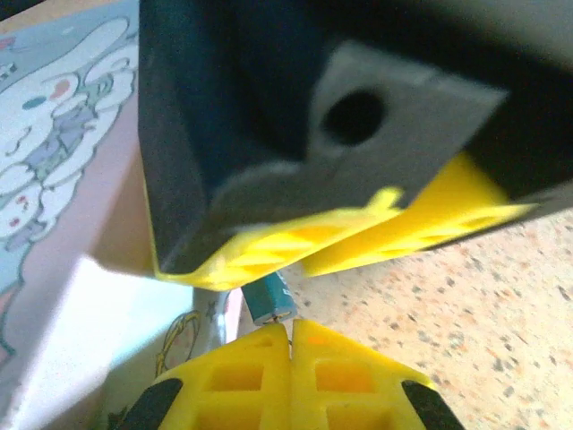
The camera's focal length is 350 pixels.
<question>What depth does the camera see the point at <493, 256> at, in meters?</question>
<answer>~0.134 meters</answer>
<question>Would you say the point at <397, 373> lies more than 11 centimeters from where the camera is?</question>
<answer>no</answer>
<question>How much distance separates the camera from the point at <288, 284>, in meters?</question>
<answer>~0.145 meters</answer>
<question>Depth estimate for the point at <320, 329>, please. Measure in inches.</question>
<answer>~3.3 inches</answer>
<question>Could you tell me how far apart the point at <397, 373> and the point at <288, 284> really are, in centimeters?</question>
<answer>~8.2 centimeters</answer>
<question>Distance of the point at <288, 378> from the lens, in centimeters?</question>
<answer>~6.4 centimeters</answer>
